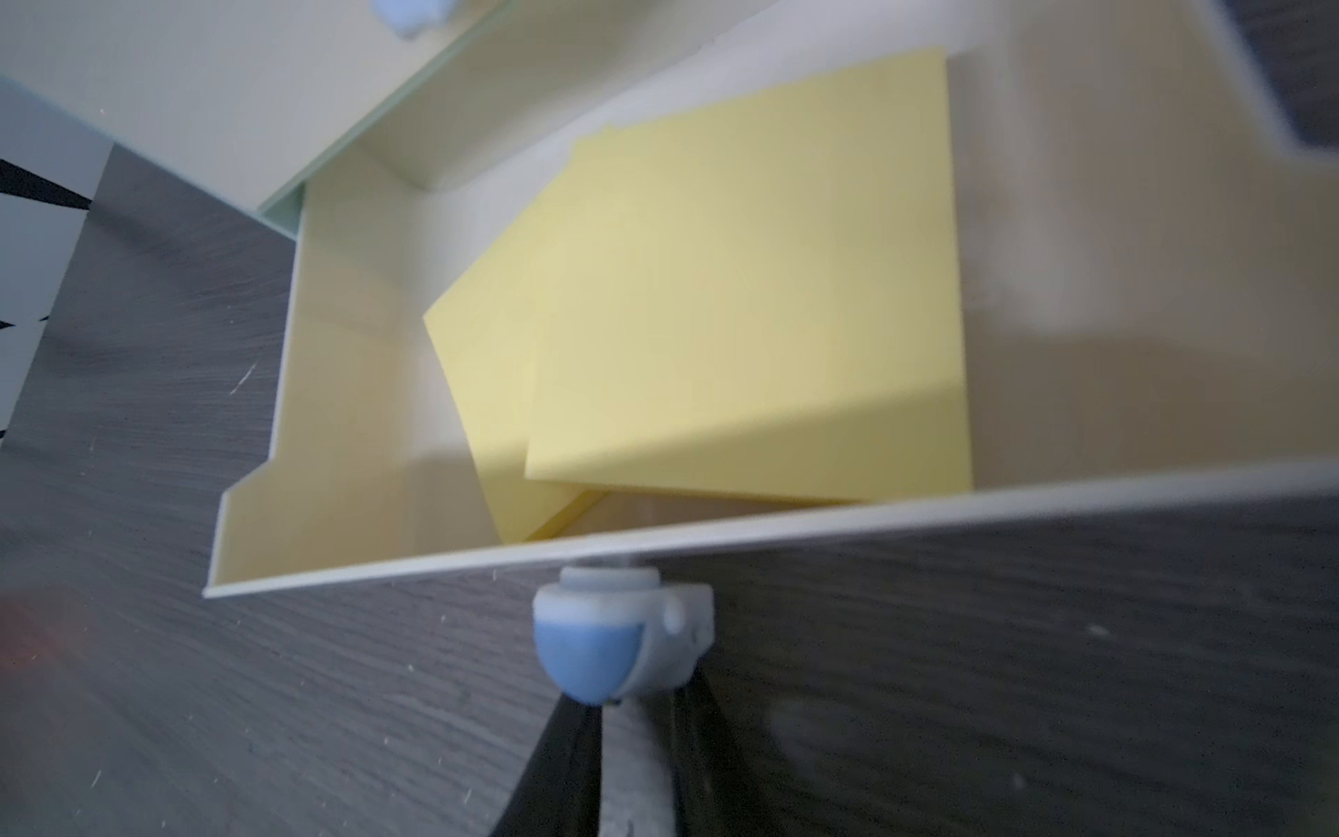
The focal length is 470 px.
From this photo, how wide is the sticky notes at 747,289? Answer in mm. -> 69mm
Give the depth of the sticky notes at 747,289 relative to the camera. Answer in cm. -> 8.2cm
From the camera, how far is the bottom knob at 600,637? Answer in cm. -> 6.7cm
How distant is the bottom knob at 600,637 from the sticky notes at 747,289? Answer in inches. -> 2.3in
